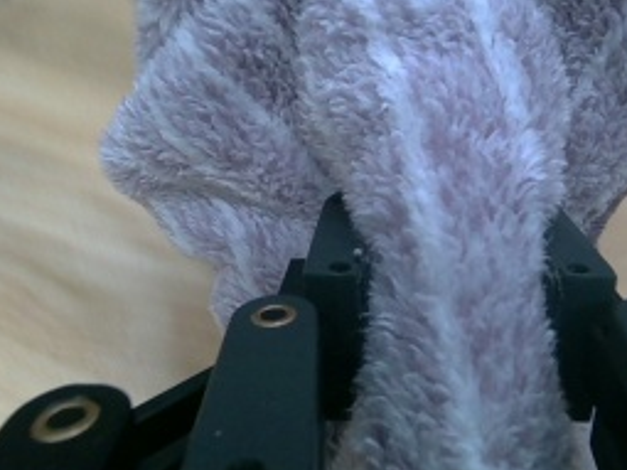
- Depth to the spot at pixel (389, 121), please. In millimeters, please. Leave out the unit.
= 85
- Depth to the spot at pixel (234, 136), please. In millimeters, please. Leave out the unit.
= 114
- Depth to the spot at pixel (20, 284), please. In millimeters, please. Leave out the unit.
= 164
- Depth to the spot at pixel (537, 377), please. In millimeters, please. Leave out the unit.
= 71
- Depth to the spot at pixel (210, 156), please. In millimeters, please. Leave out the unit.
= 117
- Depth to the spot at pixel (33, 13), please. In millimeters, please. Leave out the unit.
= 246
